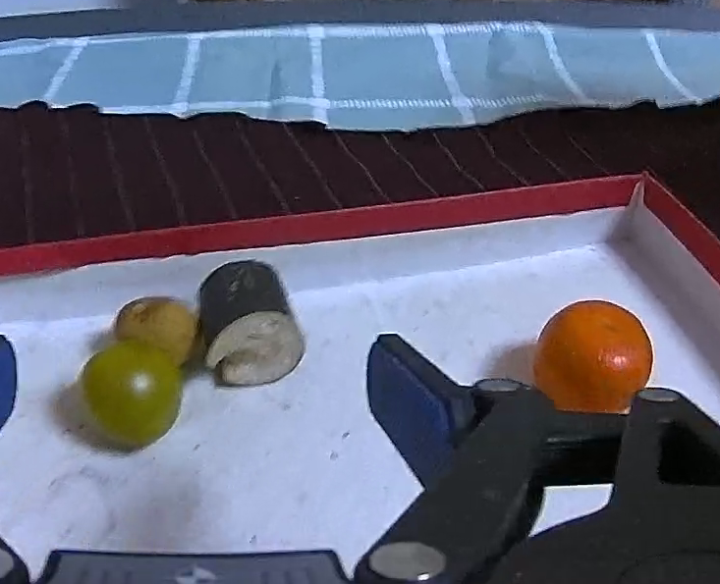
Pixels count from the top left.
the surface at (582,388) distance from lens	23.5 cm
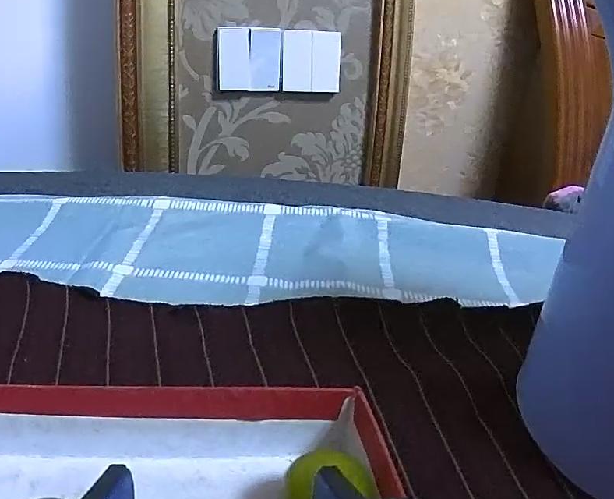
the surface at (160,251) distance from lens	39.8 cm
